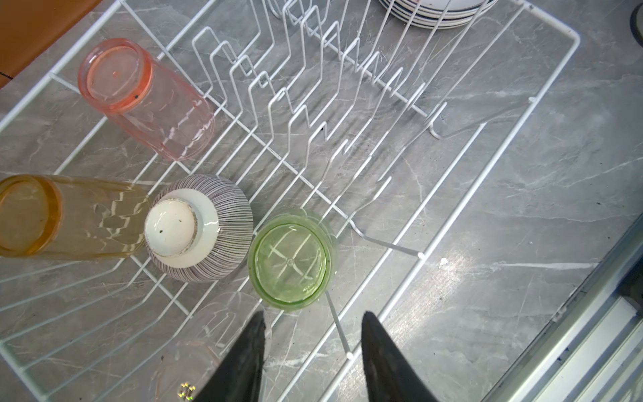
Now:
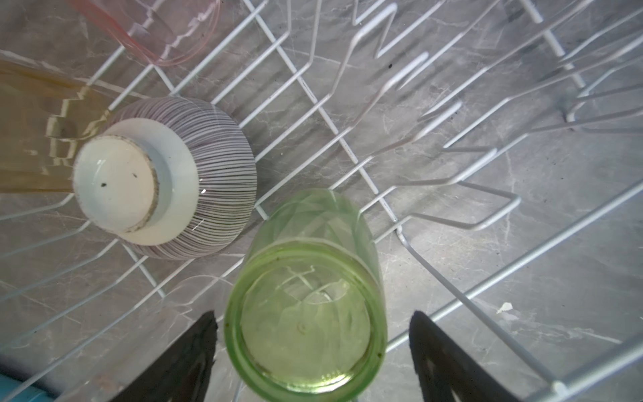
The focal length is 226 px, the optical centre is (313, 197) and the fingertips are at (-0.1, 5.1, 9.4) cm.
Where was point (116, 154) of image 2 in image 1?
[169, 210]
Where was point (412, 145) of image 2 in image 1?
[347, 170]
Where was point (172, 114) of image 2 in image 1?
[197, 183]
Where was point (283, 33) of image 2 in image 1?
[254, 126]
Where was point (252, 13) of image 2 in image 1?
[234, 120]
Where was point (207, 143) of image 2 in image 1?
[219, 194]
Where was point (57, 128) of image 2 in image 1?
[117, 209]
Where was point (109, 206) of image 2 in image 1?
[165, 243]
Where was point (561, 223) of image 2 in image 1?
[455, 195]
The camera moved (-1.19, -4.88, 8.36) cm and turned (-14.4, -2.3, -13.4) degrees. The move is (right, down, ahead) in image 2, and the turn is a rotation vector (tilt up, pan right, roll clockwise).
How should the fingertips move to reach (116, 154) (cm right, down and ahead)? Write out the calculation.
In image 1: (169, 210)
Lens distortion: small
Corrected for the turn = (169, 210) rotated by (14.4, 2.3, 13.4) degrees = (184, 120)
Disparity in x = 184 - 116 = 68 px
Pixels from centre = 184 - 313 = -129 px
Depth = (focal length * move right - pixels from centre * move ahead) / disparity = (226 * (-1.19) - (-129) * 8.36) / 68 = (-268.94 - (-1078.44)) / 68 = 809.5 / 68 = 11.9 cm
Right of the camera: about -10.4 cm
Down from the camera: about -2.1 cm
From the fingertips = (right, down, depth) - fingertips = (-10.4, -2.1, 11.9) - (-0.1, 5.1, 9.4) = (-10.3, -7.2, 2.5) cm
Would the fingertips close on that exact spot? no
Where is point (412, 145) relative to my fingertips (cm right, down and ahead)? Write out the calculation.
In image 1: (347, 170)
Lens distortion: small
Corrected for the turn = (347, 170) rotated by (14.4, 2.3, 13.4) degrees = (371, 120)
Disparity in x = 371 - 412 = -41 px
Pixels from centre = 371 - 313 = 58 px
Depth = (focal length * move right - pixels from centre * move ahead) / disparity = (226 * (-1.19) - 58 * 8.36) / (-41) = (-268.94 - 484.88) / (-41) = -753.82 / (-41) = 18.4 cm
Right of the camera: about 8.1 cm
Down from the camera: about -4.0 cm
From the fingertips = (right, down, depth) - fingertips = (8.1, -4.0, 18.4) - (-0.1, 5.1, 9.4) = (8.2, -9.1, 9.0) cm
Would the fingertips close on that exact spot? no
